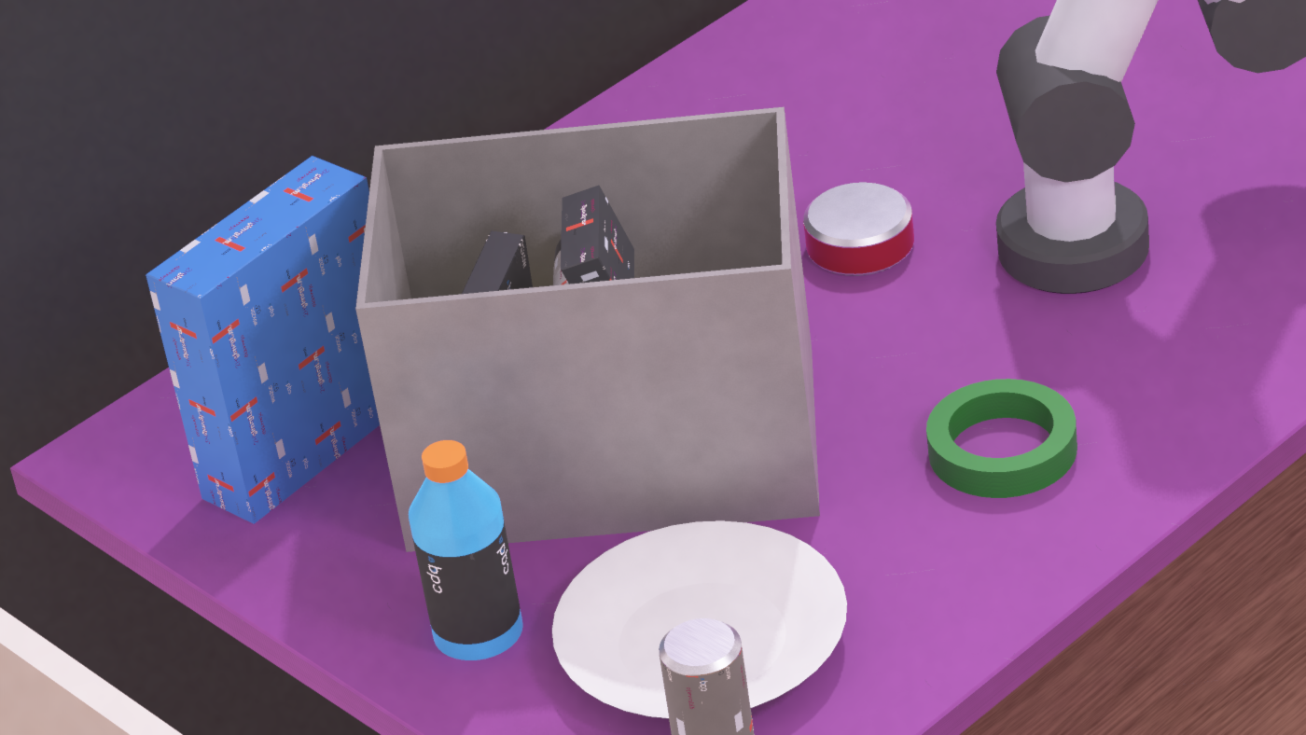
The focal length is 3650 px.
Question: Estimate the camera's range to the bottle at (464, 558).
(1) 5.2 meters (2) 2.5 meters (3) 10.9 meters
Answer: 2

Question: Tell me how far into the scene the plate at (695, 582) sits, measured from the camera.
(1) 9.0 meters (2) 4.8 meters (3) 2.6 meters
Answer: 3

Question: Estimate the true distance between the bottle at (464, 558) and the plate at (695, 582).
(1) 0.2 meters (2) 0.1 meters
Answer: 1

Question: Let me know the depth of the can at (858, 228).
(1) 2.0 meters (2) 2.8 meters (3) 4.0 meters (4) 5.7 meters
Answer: 2

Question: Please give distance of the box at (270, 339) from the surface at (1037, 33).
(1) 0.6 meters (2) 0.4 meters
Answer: 1

